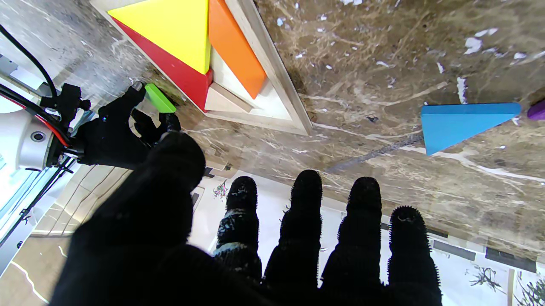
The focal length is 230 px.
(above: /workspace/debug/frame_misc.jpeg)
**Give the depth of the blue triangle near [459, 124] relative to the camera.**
Estimated at 14.0 cm.

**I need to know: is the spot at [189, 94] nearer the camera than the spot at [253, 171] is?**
yes

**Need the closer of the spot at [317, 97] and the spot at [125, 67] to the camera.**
That's the spot at [317, 97].

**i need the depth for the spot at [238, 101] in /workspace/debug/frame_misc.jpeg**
Somewhere near 24.4 cm.

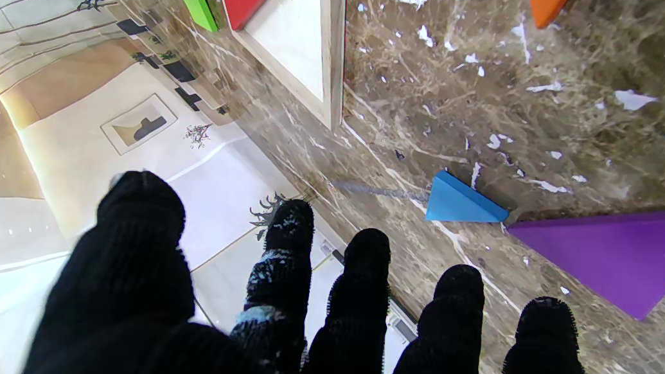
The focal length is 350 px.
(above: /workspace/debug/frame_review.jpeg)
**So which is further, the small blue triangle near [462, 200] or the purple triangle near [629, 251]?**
I'd go with the small blue triangle.

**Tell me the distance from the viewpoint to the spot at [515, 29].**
The depth is 13.7 cm.

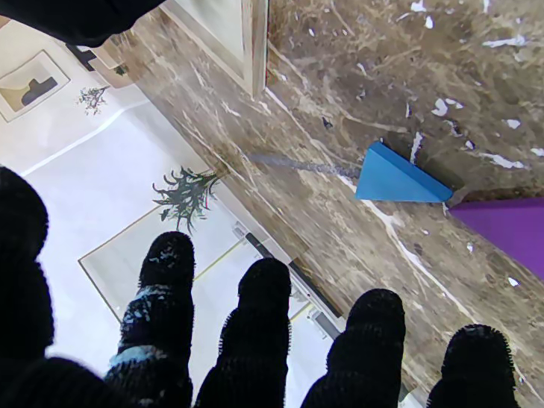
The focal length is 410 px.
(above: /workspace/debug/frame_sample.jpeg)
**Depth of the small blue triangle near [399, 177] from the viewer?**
Roughly 22.1 cm from the viewpoint.

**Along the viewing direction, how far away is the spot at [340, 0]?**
Roughly 18.9 cm from the viewpoint.

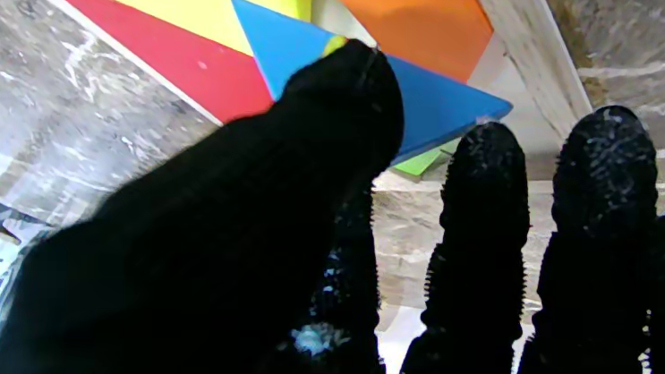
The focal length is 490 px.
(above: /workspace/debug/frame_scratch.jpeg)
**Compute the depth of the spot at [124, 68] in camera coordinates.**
I'd estimate 23.9 cm.

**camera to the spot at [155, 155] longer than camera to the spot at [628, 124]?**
yes

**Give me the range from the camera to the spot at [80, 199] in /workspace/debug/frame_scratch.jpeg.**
The spot at [80, 199] in /workspace/debug/frame_scratch.jpeg sits about 56.2 cm away.

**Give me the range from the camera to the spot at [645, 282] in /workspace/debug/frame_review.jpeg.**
It's 14.3 cm away.

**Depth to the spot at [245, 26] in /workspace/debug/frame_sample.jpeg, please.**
Depth: 24.0 cm.

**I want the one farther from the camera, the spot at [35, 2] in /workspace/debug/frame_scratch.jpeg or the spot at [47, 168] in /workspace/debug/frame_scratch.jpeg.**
The spot at [47, 168] in /workspace/debug/frame_scratch.jpeg is deeper.

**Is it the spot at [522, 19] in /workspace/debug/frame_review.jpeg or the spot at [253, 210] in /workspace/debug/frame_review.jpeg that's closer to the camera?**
Pretty sure it's the spot at [522, 19] in /workspace/debug/frame_review.jpeg.

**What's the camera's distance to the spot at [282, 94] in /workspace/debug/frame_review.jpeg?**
It's roughly 36.6 cm from the lens.

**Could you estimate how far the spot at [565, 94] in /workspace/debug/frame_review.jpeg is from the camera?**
Roughly 13.6 cm.

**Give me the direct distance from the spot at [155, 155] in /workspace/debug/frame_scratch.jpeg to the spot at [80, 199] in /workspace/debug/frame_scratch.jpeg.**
approx 27.1 cm

